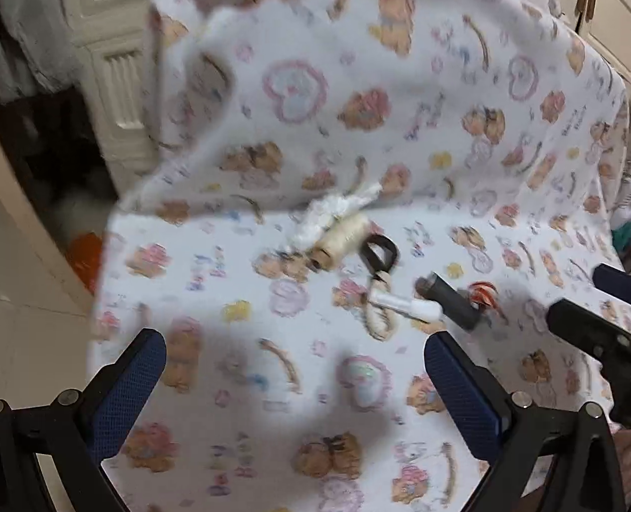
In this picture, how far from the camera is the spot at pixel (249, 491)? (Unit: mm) ~123 mm
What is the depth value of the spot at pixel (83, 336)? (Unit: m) ~0.54 m
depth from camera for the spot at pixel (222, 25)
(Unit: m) ~0.13 m
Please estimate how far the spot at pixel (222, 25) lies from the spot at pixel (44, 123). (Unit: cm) ~104 cm
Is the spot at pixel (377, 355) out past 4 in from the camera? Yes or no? yes
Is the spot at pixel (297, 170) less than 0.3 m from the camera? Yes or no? yes
